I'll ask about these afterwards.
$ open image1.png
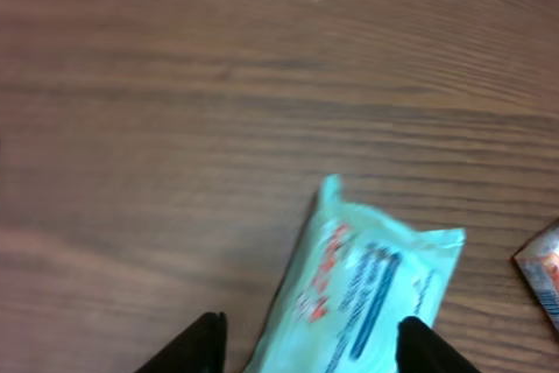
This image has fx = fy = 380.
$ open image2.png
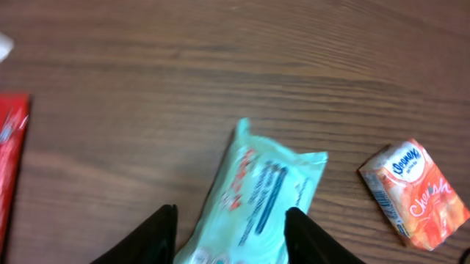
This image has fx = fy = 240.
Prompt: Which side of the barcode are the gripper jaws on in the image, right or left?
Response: left

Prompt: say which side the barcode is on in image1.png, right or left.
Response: right

